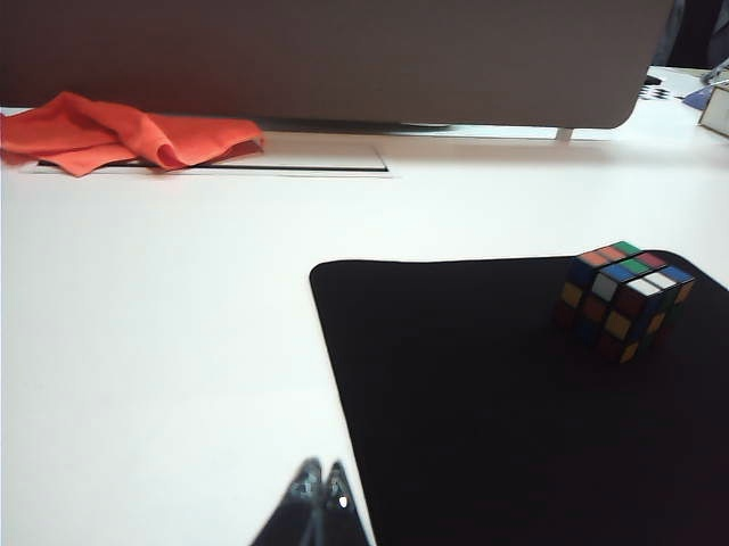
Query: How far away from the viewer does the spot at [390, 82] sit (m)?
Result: 0.690
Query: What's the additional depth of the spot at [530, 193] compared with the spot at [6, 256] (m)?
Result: 0.217
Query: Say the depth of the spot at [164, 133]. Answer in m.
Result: 0.604
